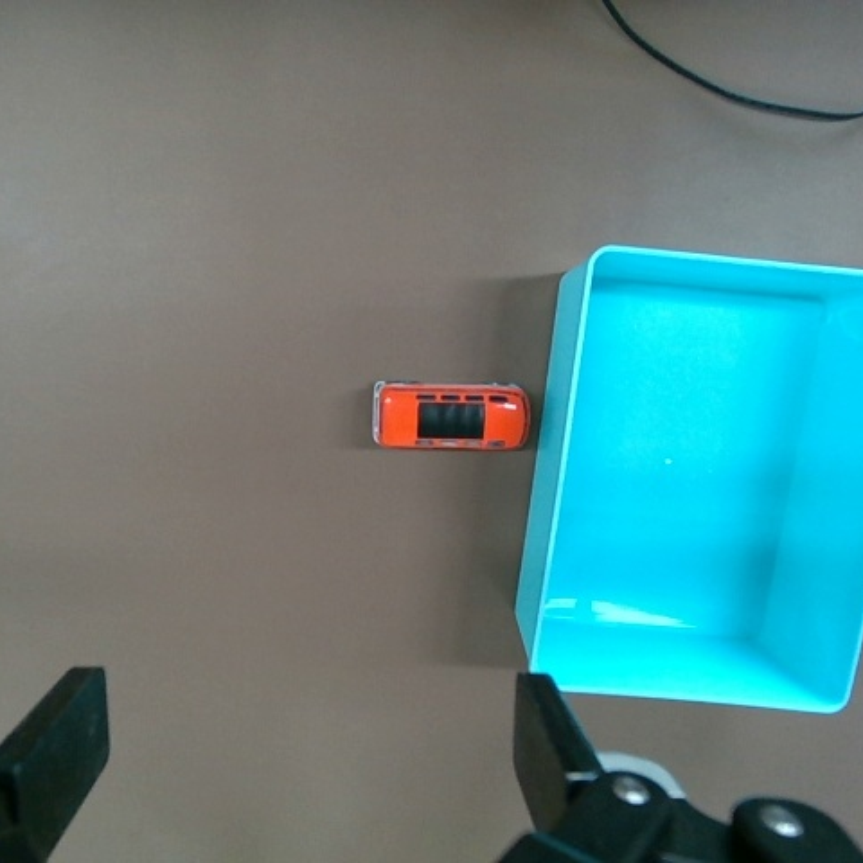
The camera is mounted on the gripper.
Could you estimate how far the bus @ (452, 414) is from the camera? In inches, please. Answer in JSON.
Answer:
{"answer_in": 20.4}
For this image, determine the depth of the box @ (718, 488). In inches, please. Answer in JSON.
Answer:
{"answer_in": 23.2}
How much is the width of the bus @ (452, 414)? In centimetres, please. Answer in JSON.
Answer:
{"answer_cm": 4.6}
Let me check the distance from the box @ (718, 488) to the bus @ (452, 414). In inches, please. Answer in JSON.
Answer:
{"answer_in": 10.0}
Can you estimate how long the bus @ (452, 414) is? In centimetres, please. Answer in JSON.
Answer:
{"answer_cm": 11.8}
